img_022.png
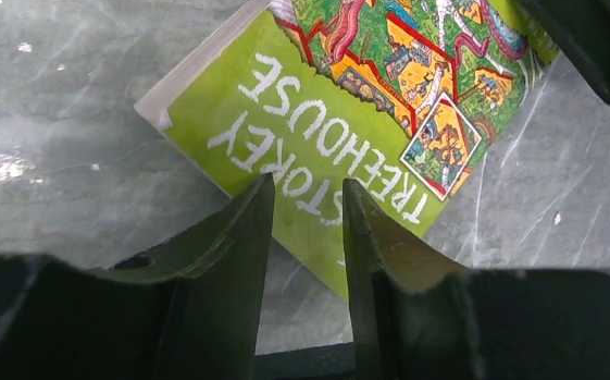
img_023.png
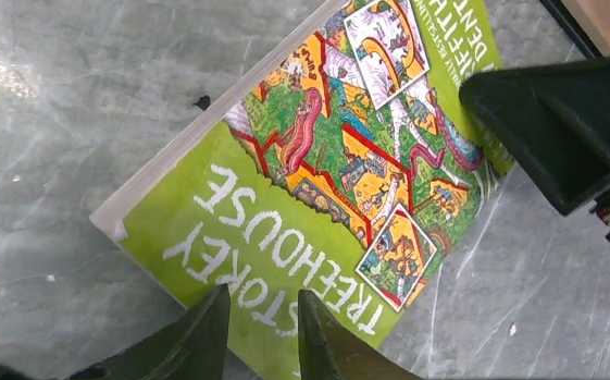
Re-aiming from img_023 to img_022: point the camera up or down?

down

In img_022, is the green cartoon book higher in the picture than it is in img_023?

yes

